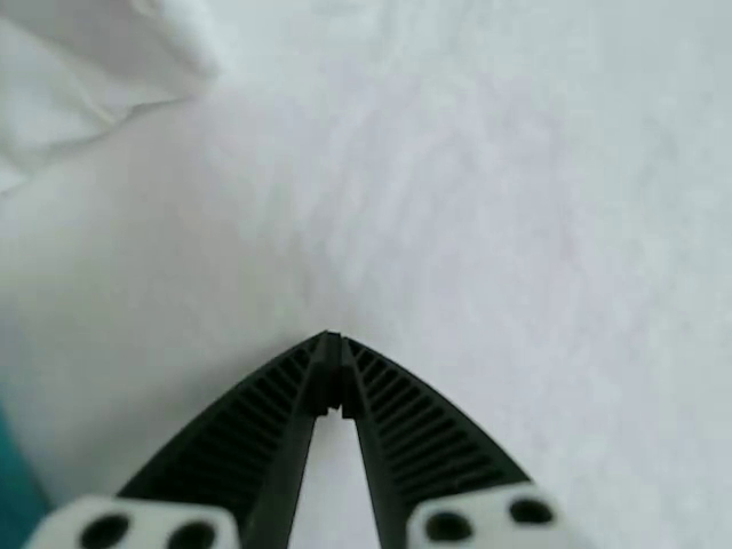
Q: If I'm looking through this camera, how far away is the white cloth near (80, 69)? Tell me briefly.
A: About 12.3 cm from the camera.
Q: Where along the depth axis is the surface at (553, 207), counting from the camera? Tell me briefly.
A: Roughly 13.8 cm from the viewpoint.
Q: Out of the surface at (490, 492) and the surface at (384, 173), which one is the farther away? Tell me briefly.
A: The surface at (384, 173).
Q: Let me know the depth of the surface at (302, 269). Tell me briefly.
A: About 13.7 cm.
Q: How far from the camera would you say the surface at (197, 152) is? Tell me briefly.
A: That's 14.0 cm.
